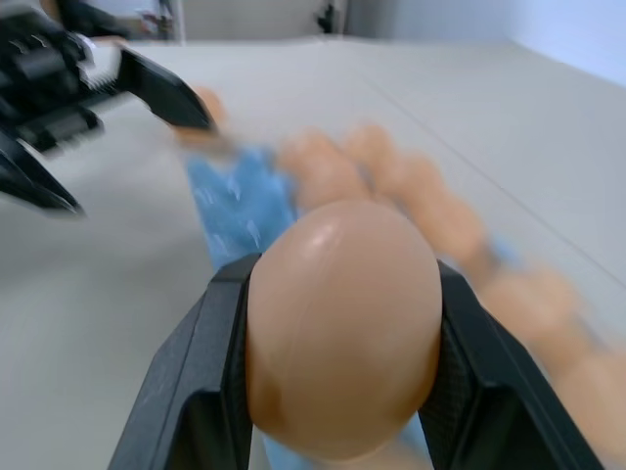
<question>Which is further into the scene, pixel column 327, row 209 or pixel column 17, row 55?</question>
<answer>Pixel column 17, row 55.</answer>
<question>Please report the distance between the lens and pixel column 30, row 128.</question>
<answer>191 millimetres.</answer>
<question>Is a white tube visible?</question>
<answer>No</answer>
<question>Find an egg. Give the pixel, then the depth in millimeters.</question>
<answer>column 341, row 324, 61 millimetres</answer>
